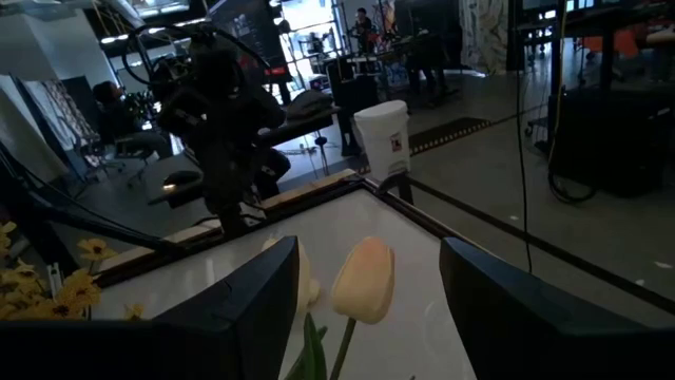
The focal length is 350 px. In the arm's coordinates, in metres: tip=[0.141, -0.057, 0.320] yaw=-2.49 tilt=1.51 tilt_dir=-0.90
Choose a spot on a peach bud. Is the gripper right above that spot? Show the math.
Peach bud: at (364, 279)
Spot straight below the gripper: below the picture
Gap right in the picture ≈ -0.010 m
Gap up in the picture ≈ 0.056 m
Picture right, in the arm's axes = (cos(yaw), sin(yaw)) = (cos(-2.49), sin(-2.49)) = (-0.795, -0.606)
Picture up, in the arm's axes = (-sin(yaw), cos(yaw)) = (0.606, -0.795)
Move = gap right * picture right + gap up * picture up = -0.010 * (-0.795, -0.606) + 0.056 * (0.606, -0.795) = (0.042, -0.038) m
Goal = tip + move = (0.141, -0.057) + (0.042, -0.038) = (0.183, -0.095) m
Distance to move = sqrt(0.042^2 + (-0.038)^2) = 0.057 m
Lined up (within 0.02 m)? 0.057 >= 0.02, so no
